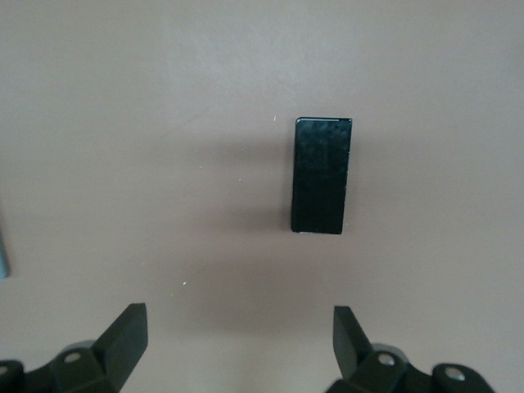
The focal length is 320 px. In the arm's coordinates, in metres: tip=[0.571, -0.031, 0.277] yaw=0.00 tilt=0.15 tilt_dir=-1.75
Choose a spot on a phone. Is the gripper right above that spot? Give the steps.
Phone: at (322, 139)
Spot straight below the gripper: (259, 187)
Offset right in the image ≈ 0.083 m
Offset up in the image ≈ 0.065 m
Image right, in the arm's axes = (cos(yaw), sin(yaw)) = (cos(0.00), sin(0.00)) = (1.000, 0.000)
Image up, in the arm's axes = (-sin(yaw), cos(yaw)) = (0.000, 1.000)
Move = offset right × image right + offset up × image up = 0.083 × (1.000, 0.000) + 0.065 × (0.000, 1.000) = (0.083, 0.065) m
Target = tip + move = (0.571, -0.031) + (0.083, 0.065) = (0.654, 0.034) m
Length of the move = √(0.083² + 0.065²) = 0.105 m
Lined up (within 0.02 m)? 0.105 ≥ 0.02, so no
